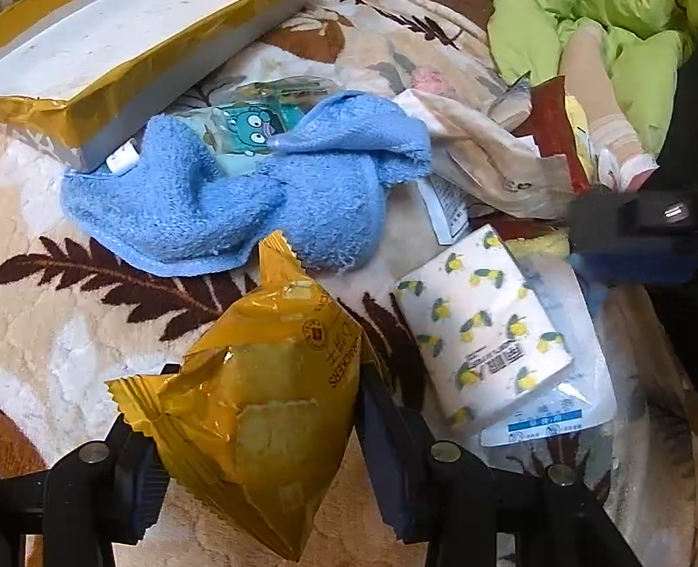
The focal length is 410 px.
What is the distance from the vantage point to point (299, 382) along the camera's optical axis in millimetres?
87

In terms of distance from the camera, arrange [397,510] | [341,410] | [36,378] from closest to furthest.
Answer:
1. [397,510]
2. [341,410]
3. [36,378]

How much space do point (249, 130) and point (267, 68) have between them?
91mm

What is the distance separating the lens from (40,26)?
8.37 inches

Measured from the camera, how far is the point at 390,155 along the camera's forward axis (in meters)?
0.16

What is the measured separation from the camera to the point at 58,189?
16.2cm

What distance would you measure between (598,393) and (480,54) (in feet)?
1.24

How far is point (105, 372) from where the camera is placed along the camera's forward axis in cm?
13.4

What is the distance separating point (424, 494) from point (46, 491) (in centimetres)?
7.3

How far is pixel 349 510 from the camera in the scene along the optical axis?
0.14m

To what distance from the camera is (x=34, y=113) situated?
0.13 metres

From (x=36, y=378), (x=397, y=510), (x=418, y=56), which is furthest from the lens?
(x=418, y=56)

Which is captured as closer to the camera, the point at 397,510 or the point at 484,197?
the point at 397,510

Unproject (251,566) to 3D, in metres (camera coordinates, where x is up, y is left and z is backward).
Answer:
(-0.100, 0.029, -0.115)

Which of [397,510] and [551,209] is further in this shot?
[551,209]

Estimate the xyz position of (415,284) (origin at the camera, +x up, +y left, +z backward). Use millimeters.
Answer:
(-1, -29, -173)

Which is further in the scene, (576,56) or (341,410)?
(576,56)

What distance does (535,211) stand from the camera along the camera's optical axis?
0.562ft

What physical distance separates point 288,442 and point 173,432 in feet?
0.08

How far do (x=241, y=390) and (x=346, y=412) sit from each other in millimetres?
30

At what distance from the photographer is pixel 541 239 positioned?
8.21 inches

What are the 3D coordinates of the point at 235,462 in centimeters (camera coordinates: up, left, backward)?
(-3.7, 2.2, -7.5)

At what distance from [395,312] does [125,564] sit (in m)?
0.15
